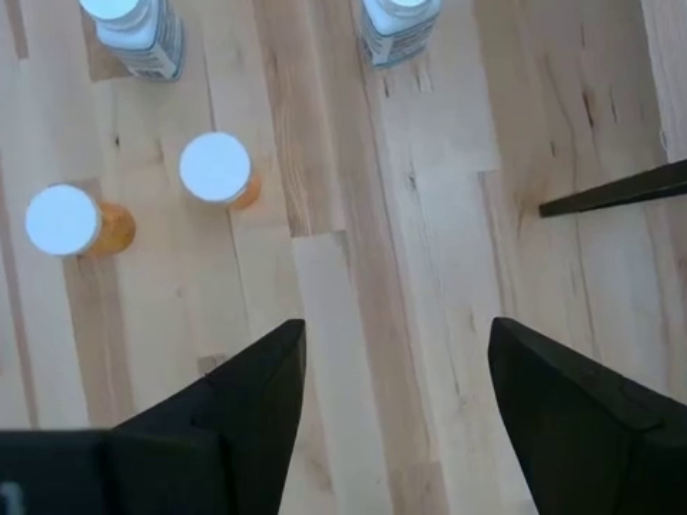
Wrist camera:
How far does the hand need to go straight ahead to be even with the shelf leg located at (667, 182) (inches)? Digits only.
5.2
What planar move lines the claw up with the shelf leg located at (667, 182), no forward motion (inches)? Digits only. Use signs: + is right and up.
5.7, 0.5
